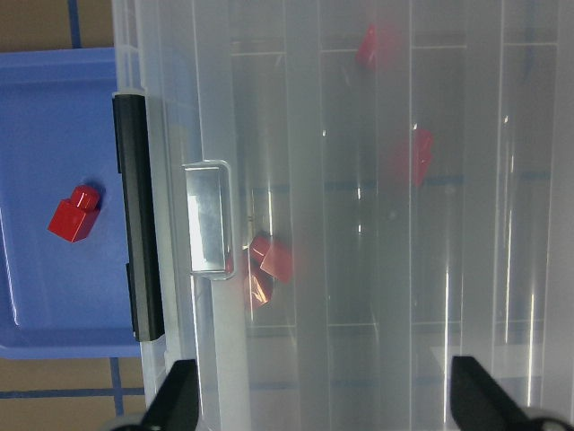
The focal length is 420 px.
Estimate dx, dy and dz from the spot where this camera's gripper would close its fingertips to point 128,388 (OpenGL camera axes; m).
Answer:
(-0.203, -0.145, -0.332)

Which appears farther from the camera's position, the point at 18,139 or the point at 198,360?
the point at 18,139

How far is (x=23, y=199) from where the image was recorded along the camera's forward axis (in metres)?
0.46

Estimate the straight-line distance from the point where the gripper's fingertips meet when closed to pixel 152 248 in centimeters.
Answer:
17.0

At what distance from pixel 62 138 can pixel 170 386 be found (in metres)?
0.41

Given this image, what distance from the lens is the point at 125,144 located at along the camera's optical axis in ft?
0.91

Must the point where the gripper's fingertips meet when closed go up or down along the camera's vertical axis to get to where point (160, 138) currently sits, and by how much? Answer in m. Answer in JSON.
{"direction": "up", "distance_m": 0.111}

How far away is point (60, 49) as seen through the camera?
440mm

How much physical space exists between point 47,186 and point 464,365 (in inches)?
18.36

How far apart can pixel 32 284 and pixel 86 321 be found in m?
0.07

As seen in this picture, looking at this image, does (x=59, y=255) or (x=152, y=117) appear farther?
(x=59, y=255)

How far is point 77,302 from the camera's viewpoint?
1.571ft

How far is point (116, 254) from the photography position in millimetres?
470

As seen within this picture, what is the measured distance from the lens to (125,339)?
46.9cm

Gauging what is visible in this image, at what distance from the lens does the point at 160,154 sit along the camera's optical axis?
28.4 centimetres

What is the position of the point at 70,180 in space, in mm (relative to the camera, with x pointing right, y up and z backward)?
(-242, 41, -459)

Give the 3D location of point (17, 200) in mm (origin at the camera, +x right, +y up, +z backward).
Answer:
(-303, 18, -463)

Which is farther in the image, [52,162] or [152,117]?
[52,162]

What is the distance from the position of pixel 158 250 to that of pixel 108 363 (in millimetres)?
276

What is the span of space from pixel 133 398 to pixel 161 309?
267 millimetres

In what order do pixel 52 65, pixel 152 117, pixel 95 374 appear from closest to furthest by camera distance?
pixel 152 117, pixel 52 65, pixel 95 374

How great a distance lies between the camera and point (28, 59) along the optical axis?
421mm

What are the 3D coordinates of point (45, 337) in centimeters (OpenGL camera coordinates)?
(-28.1, -13.8, -47.7)

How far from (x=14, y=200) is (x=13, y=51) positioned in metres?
0.16

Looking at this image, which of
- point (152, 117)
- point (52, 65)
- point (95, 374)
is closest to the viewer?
point (152, 117)

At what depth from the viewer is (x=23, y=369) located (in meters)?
0.49
